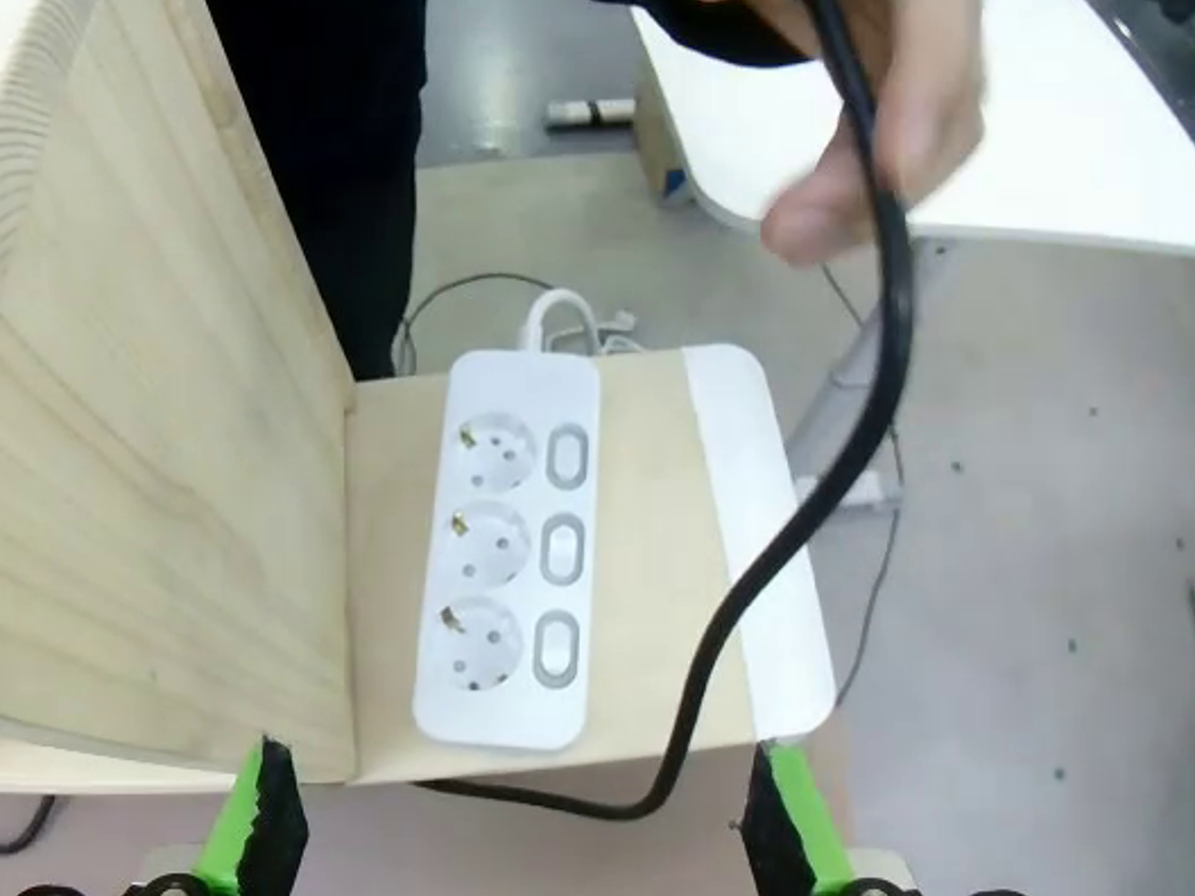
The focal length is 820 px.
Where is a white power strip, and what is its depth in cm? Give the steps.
Position in the image: (501, 679)
Endpoints: (430, 543), (593, 556)
Apparent span = √((593 − 430)² + (556 − 543)²) = 164 px
Physical span ≈ 6.9 cm
Distance from the camera = focal length × physical span ÷ apparent span = 820 × 6.9 ÷ 164 = 34.5 cm
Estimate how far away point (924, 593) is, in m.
1.302
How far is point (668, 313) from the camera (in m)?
1.506
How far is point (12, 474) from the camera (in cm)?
11.4
